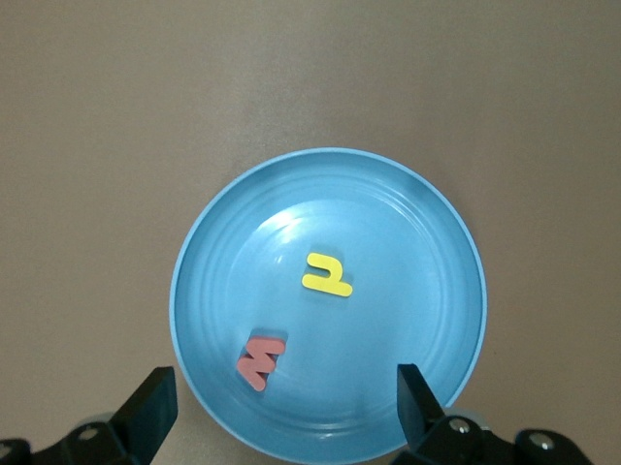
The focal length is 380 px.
Edge to edge, how wide is the red zigzag letter (m)? Roughly is fine. Just the number.
0.02
What is the depth value of the blue plate (m)? Roughly is fine. Just the number.
0.25
Compute the real length of the red zigzag letter. In m, please. Roughly is fine. Just the number.
0.03
